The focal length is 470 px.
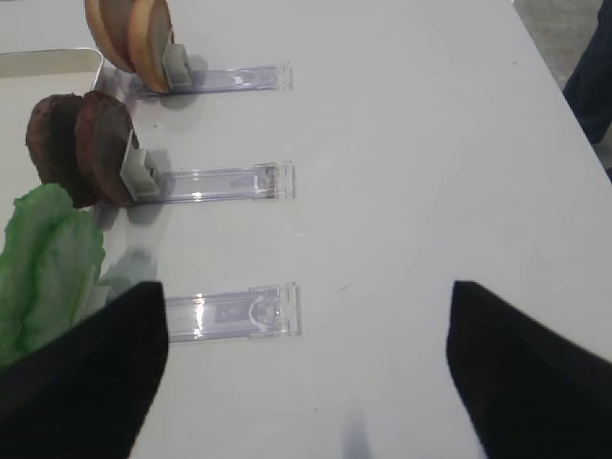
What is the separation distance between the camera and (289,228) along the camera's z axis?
389 mm

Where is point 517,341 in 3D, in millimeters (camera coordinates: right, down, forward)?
(39, 24, 87)

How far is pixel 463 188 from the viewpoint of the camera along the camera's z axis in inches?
15.89

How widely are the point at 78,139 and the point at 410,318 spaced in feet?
0.887

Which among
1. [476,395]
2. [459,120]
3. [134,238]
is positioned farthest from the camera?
[459,120]

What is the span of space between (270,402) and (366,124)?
27.1 centimetres

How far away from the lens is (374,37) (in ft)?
1.779

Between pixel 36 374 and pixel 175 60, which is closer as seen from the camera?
pixel 36 374

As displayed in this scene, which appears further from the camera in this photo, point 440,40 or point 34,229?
point 440,40

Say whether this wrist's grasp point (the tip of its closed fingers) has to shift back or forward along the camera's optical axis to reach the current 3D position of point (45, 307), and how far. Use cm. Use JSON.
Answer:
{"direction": "forward", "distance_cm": 13.4}

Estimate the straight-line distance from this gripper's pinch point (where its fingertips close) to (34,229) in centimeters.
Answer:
20.4

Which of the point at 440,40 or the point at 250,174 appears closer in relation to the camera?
the point at 250,174

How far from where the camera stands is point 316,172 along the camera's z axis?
42.4 centimetres

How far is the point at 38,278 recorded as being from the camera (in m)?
0.253

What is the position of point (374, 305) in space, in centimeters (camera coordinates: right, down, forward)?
(4.8, 6.7, 34.3)

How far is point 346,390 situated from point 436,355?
2.60 inches

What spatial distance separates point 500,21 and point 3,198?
0.554 meters

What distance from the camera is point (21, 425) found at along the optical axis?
61mm

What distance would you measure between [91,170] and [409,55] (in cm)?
35.3

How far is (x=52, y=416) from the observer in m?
0.067

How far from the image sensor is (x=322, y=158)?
1.422 ft

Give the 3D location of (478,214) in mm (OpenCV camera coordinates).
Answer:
(140, 0, 387)

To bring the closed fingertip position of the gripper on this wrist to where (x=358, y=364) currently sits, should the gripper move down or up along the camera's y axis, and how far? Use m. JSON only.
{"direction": "down", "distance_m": 0.077}

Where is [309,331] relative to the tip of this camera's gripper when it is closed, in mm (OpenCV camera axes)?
(1, 58, 212)

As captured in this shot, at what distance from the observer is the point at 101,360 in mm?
84

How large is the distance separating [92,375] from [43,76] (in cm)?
54.7

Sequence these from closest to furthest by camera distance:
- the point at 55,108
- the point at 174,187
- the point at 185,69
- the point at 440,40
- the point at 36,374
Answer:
the point at 36,374, the point at 55,108, the point at 174,187, the point at 185,69, the point at 440,40
